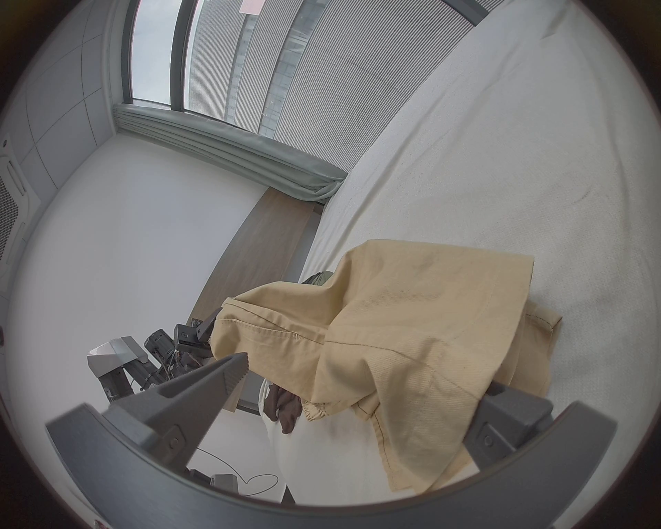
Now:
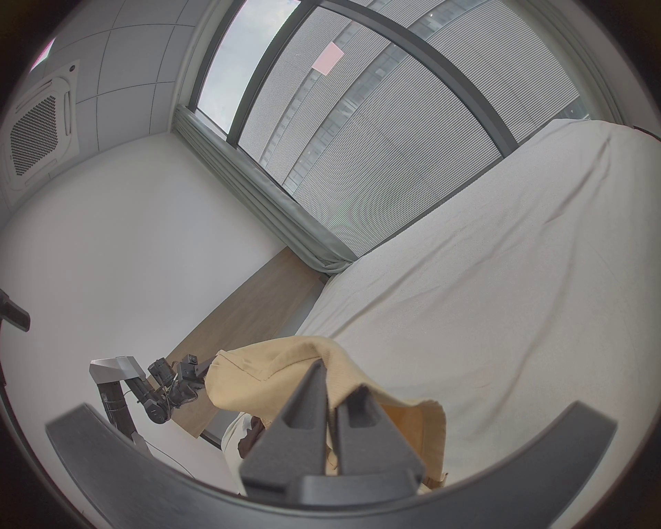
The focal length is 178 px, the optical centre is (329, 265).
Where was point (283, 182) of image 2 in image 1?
[242, 122]
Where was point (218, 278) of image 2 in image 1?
[207, 242]
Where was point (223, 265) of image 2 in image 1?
[208, 228]
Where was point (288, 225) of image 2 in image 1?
[262, 162]
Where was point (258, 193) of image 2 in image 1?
[220, 143]
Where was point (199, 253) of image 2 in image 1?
[181, 225]
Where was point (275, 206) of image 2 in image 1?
[242, 149]
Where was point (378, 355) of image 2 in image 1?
[394, 237]
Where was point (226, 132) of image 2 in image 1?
[168, 104]
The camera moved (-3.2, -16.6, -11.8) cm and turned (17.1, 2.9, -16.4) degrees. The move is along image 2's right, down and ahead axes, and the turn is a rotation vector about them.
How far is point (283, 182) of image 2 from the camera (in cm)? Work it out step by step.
Match in image 1: (242, 122)
Lens distortion: too large to triangulate
Depth ≈ 138.9 cm
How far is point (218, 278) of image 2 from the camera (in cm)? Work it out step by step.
Match in image 1: (207, 242)
Lens distortion: too large to triangulate
Depth ≈ 110.3 cm
